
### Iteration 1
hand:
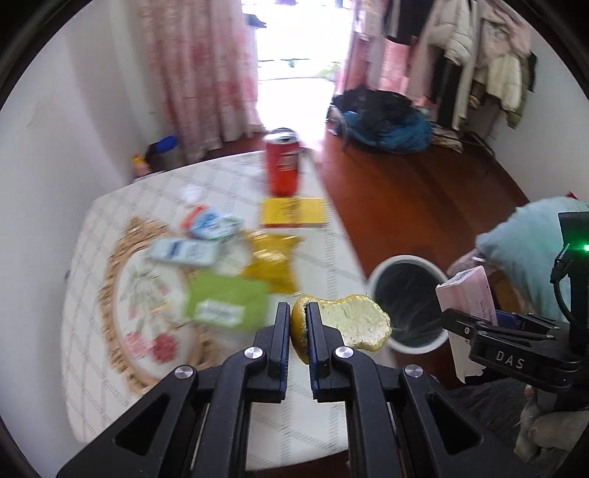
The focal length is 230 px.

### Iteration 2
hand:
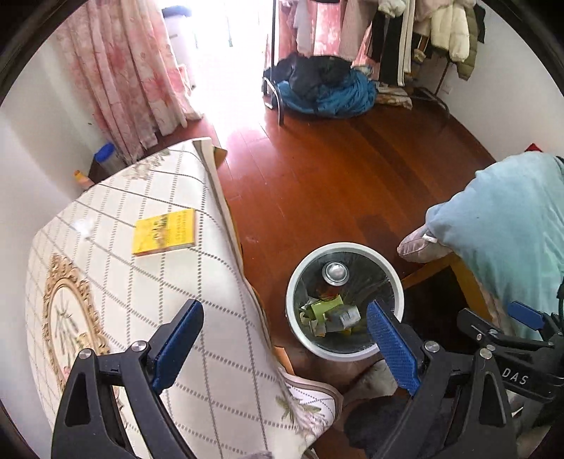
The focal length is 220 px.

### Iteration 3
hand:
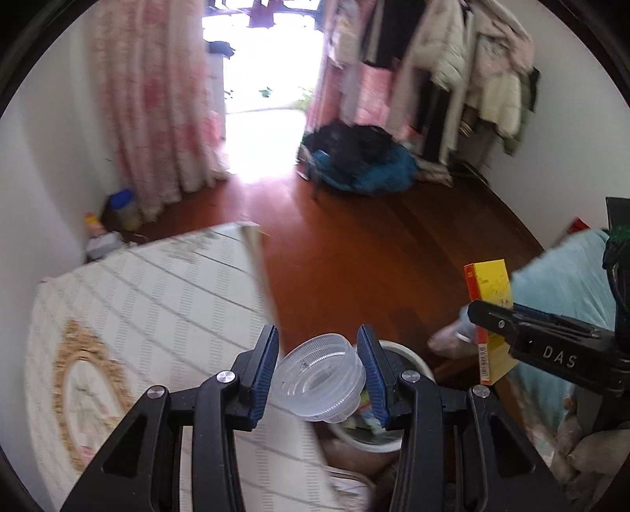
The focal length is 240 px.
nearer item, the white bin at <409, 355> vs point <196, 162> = the white bin at <409, 355>
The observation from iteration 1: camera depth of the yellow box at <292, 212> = 13.9 inches
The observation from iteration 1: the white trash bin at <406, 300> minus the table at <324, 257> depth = 10.8 inches
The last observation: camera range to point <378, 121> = 48.7 inches
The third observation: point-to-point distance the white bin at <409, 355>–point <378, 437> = 8.0 inches
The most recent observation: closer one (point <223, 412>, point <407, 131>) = point <223, 412>
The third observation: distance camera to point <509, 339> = 4.0 inches
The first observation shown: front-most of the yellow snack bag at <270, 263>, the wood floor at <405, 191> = the yellow snack bag
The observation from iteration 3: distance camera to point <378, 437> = 16.8 inches
